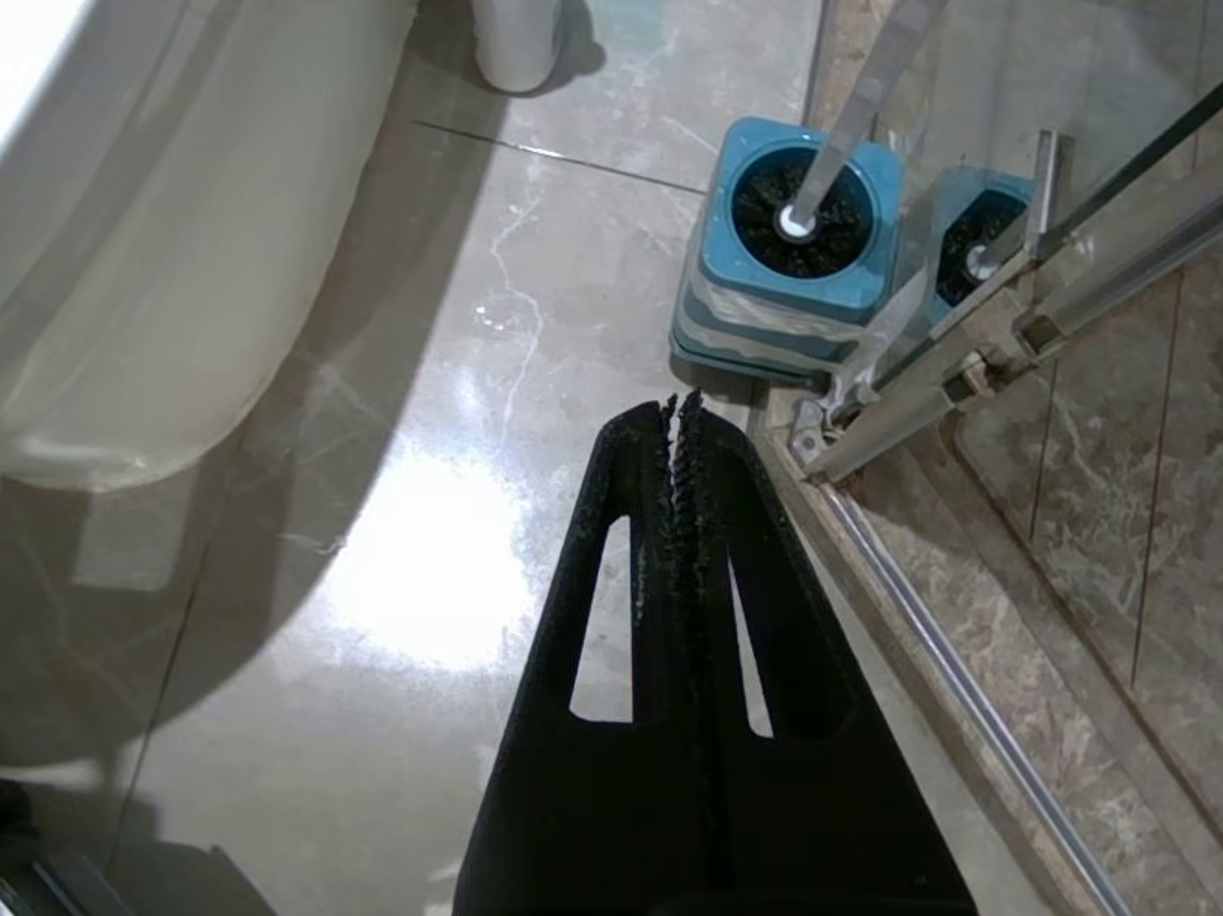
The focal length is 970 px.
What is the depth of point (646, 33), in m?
0.736
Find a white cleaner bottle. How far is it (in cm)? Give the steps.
Position in the image: (512, 3)
Opposite edges: (473, 17), (558, 17)
Size in the image = 558 - 473 = 85 px
Real size: about 5.7 cm
Distance from the camera = focal length * real size / size in the image = 970 * 5.7 / 85 = 65.0 cm
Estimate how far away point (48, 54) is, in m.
0.272
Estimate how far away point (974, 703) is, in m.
0.594
